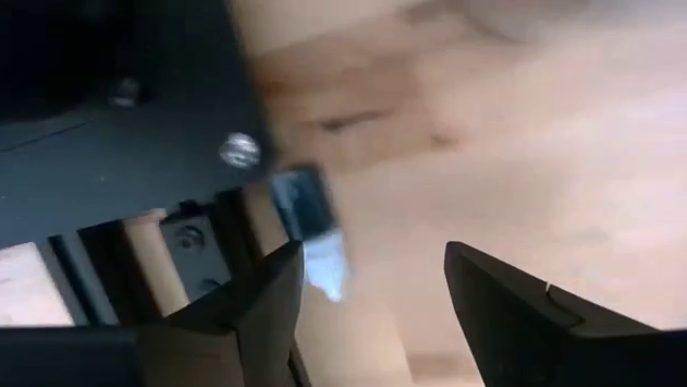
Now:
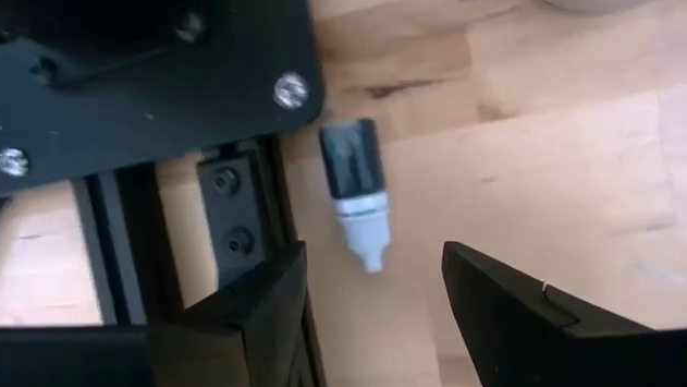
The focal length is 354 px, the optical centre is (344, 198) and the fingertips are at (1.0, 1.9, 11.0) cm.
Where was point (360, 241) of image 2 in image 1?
[321, 276]
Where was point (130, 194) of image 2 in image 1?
[97, 249]
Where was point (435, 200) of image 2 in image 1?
[390, 229]
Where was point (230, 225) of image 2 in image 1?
[201, 278]
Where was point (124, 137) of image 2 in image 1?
[80, 203]
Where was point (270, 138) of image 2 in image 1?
[229, 191]
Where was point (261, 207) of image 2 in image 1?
[229, 261]
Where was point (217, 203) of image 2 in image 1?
[184, 259]
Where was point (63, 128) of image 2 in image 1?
[11, 193]
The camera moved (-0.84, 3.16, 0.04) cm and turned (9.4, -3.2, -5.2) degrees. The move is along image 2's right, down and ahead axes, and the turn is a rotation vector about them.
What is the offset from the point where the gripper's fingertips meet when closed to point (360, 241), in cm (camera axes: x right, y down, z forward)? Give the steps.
Same point in image 1: (321, 276)
Lens distortion: small
Corrected for the turn = (321, 276) rotated by (-9.4, 3.2, 5.2) degrees = (330, 338)
Disparity in y = 338 − 241 = 97 px
Pixels from centre = 338 − 198 = 140 px
Depth = (focal length × move down − pixels from centre × move ahead) ÷ disparity = (354 × 3.16 − 140 × 0.04) ÷ 97 = (1118.64 − 5.6) ÷ 97 = 1113.04 ÷ 97 = 11.5 cm
Right of the camera = (x − centre x) × depth ÷ focal length = (360 − 344) × 11.5 ÷ 354 = 0.5 cm
Down from the camera = (y − centre y) × depth ÷ focal length = (241 − 198) × 11.5 ÷ 354 = 1.4 cm
Offset = (right, down, depth) − fingertips = (0.5, 1.4, 11.5) − (1.0, 1.9, 11.0) = (-0.5, -0.5, 0.5) cm
Would closing now pinch that exact spot? maybe
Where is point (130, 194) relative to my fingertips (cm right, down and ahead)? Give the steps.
Same point in image 1: (97, 249)
Lens distortion: small
Corrected for the turn = (97, 249) rotated by (-9.4, 3.2, 5.2) degrees = (112, 285)
Disparity in y = 285 − 194 = 91 px
Pixels from centre = 285 − 198 = 87 px
Depth = (focal length × move down − pixels from centre × move ahead) ÷ disparity = (354 × 3.16 − 87 × 0.04) ÷ 91 = (1118.64 − 3.48) ÷ 91 = 1115.16 ÷ 91 = 12.3 cm
Right of the camera = (x − centre x) × depth ÷ focal length = (130 − 344) × 12.3 ÷ 354 = -7.4 cm
Down from the camera = (y − centre y) × depth ÷ focal length = (194 − 198) × 12.3 ÷ 354 = -0.1 cm
Offset = (right, down, depth) − fingertips = (-7.4, -0.1, 12.3) − (1.0, 1.9, 11.0) = (-8.4, -2.0, 1.3) cm
Would closing now pinch that exact spot? no
